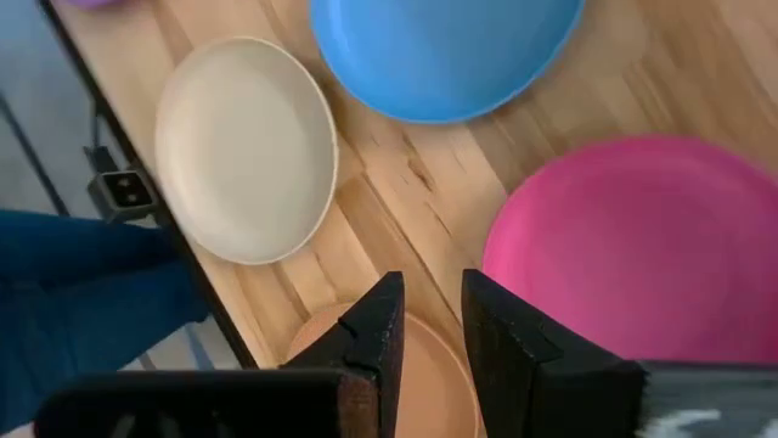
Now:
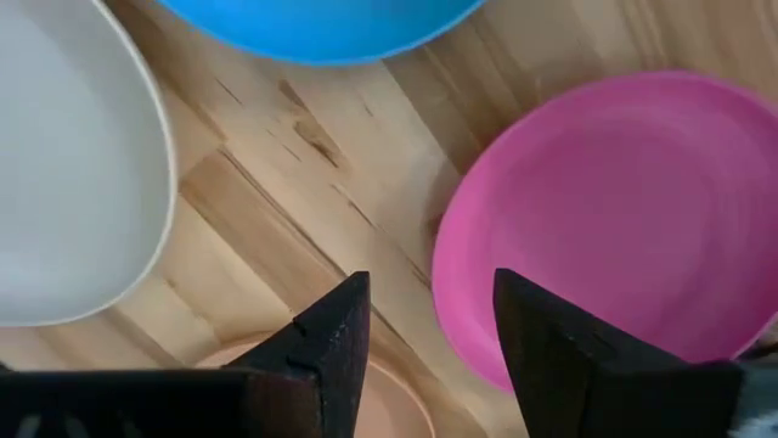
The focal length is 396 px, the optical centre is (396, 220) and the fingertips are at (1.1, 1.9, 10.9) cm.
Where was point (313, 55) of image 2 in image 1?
[417, 116]
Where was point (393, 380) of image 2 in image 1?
[448, 349]
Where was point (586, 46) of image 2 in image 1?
[608, 117]
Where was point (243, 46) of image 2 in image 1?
[377, 109]
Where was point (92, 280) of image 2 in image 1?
[274, 242]
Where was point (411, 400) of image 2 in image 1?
[461, 375]
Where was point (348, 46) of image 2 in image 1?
[438, 112]
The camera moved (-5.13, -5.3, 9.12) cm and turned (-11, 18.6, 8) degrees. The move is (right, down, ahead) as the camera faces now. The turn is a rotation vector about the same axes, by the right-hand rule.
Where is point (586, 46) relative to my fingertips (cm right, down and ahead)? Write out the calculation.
Same point in image 1: (608, 117)
Lens distortion: small
Corrected for the turn = (608, 117) rotated by (11, -18.6, -8) degrees = (452, 27)
Disparity in x = 452 - 586 = -134 px
Pixels from centre = 452 - 396 = 56 px
Depth = (focal length · move right - pixels from centre · move ahead) / disparity = (396 · (-5.13) - 56 · 9.12) / (-134) = (-2031.48 - 510.72) / (-134) = -2542.2 / (-134) = 19.0 cm
Right of the camera = (x - centre x) · depth / focal length = (586 - 396) · 19.0 / 396 = 9.1 cm
Down from the camera = (y - centre y) · depth / focal length = (46 - 220) · 19.0 / 396 = -8.3 cm
Offset = (right, down, depth) - fingertips = (9.1, -8.3, 19.0) - (1.1, 1.9, 10.9) = (8.0, -10.2, 8.1) cm
Would closing now pinch that exact spot? no
